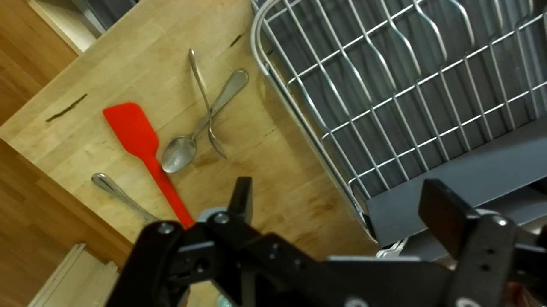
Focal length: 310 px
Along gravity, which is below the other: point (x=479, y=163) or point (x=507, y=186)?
point (x=479, y=163)
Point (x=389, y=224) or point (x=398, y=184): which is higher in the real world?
point (x=389, y=224)
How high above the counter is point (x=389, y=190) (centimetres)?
approximately 5.7 cm
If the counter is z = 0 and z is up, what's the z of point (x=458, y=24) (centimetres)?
approximately 4.1 cm
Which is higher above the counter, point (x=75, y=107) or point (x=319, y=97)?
point (x=319, y=97)
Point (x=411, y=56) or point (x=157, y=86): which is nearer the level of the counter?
point (x=157, y=86)
